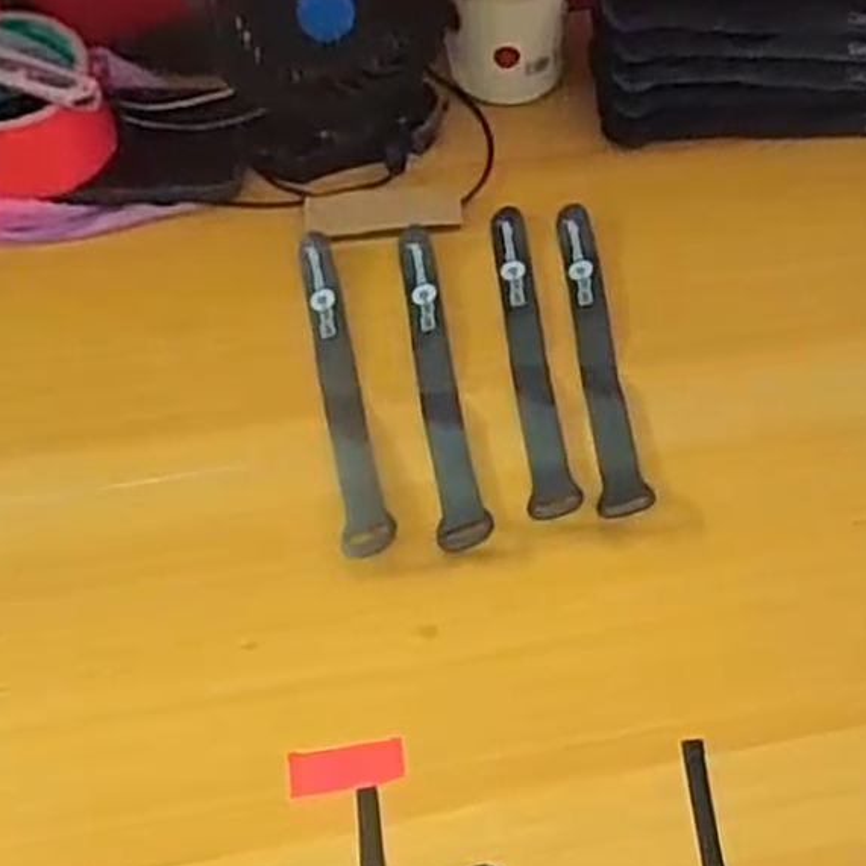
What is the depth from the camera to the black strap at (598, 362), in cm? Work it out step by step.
Edges: (582, 205), (628, 518)
Physical size parallel to the image plane ≈ 16.3 cm
Size in pixels = √((628 − 582)² + (518 − 205)²) = 316 px
Focal length ≈ 1060 px
Distance = focal length × physical size / size in pixels = 1060 × 16.3 / 316 = 54.7 cm
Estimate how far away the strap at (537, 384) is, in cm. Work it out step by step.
Edges: (513, 207), (558, 519)
Physical size parallel to the image plane ≈ 16.2 cm
Size in pixels = √((558 − 513)² + (519 − 207)²) = 315 px
Distance = focal length × physical size / size in pixels = 1060 × 16.2 / 315 = 54.5 cm
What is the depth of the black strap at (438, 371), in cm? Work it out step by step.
Edges: (425, 229), (467, 551)
Physical size parallel to the image plane ≈ 16.5 cm
Size in pixels = √((467 − 425)² + (551 − 229)²) = 325 px
Distance = focal length × physical size / size in pixels = 1060 × 16.5 / 325 = 53.8 cm
